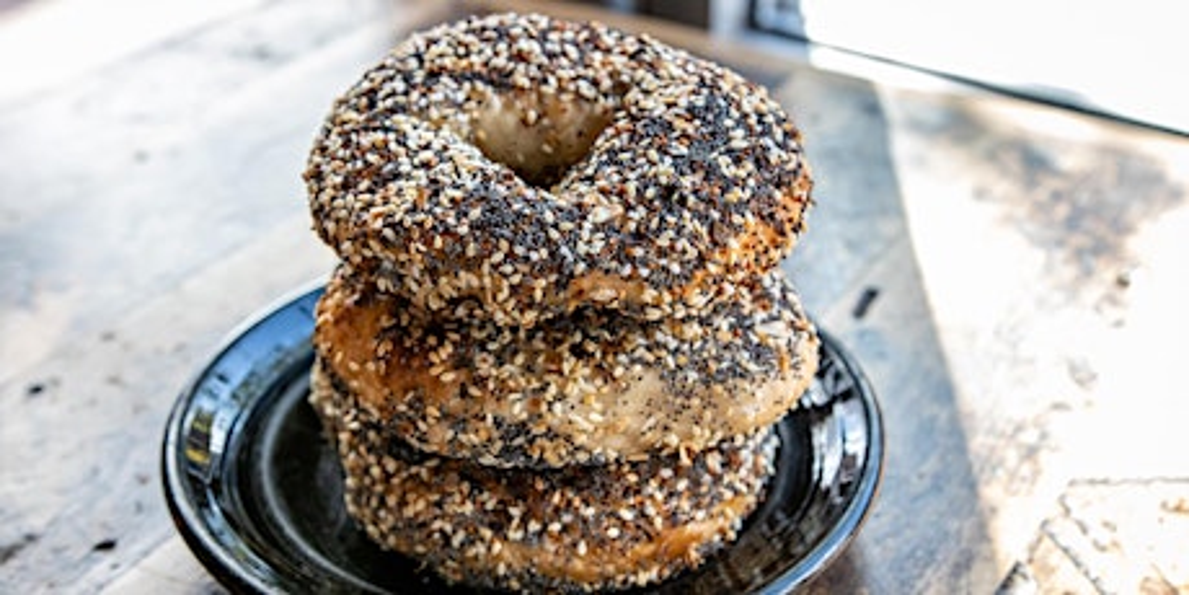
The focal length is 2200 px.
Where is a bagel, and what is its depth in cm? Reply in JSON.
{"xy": [554, 172], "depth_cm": 52.4}
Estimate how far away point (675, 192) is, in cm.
47.8
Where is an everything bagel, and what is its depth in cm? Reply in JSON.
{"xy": [567, 376], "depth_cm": 48.2}
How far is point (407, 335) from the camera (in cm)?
49.4
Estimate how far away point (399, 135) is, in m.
0.496
